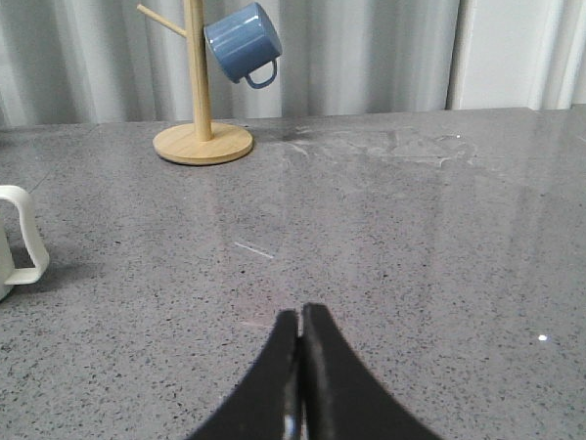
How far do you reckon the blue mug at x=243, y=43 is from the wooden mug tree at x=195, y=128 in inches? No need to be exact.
6
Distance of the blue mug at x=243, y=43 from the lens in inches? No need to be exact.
21
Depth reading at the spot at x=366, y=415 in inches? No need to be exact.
3
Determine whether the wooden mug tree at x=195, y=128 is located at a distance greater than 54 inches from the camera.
no
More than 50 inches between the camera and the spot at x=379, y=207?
no
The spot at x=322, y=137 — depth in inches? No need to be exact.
26
